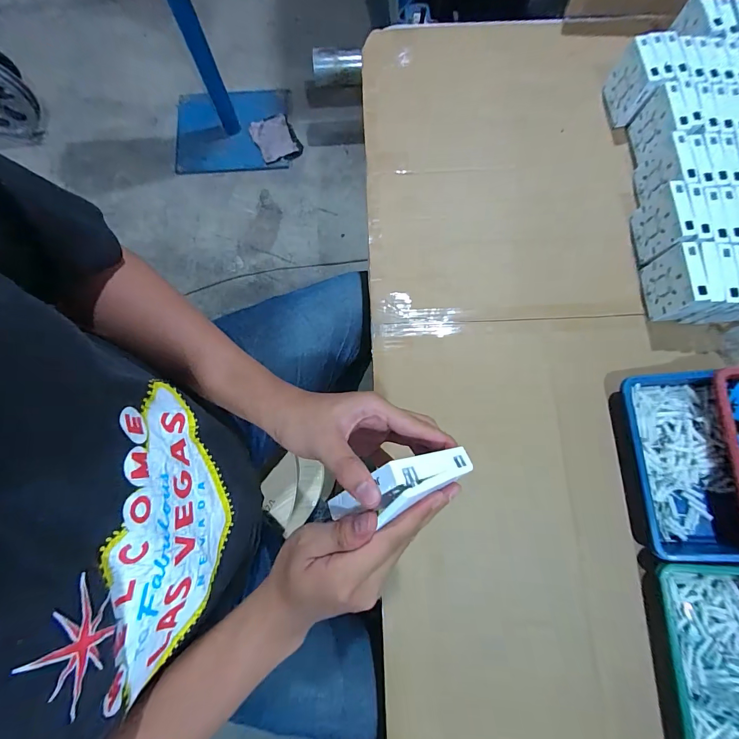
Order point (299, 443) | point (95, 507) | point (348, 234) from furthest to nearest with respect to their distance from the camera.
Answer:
point (348, 234) → point (299, 443) → point (95, 507)

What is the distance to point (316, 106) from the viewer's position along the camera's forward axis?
159.8cm

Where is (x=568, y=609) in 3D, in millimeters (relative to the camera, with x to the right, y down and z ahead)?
(254, 305, 476)

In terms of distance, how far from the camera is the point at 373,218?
24.16 inches

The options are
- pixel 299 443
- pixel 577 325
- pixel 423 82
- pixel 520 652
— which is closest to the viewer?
pixel 299 443

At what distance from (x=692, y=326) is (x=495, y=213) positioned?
1.123 ft

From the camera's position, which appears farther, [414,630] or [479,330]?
[479,330]

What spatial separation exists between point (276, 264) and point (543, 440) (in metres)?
1.149

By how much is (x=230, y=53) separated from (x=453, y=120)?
5.752 feet

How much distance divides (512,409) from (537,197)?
0.359 meters

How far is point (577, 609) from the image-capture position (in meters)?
0.473

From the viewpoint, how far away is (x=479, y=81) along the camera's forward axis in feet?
2.151

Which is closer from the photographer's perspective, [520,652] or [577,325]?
[520,652]

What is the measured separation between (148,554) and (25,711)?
8.6cm

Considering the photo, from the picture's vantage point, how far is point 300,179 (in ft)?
4.874

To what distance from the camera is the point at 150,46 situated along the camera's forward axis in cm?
162.5

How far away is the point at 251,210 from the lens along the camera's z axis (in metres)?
1.463

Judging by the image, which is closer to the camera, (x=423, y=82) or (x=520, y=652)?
(x=520, y=652)

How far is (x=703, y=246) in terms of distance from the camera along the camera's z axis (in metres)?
0.500

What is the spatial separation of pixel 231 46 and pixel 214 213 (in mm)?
986

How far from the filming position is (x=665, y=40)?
56.7cm

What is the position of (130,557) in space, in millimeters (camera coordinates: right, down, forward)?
(-154, 122, 242)

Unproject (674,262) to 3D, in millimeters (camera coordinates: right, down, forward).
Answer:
(424, -148, 520)
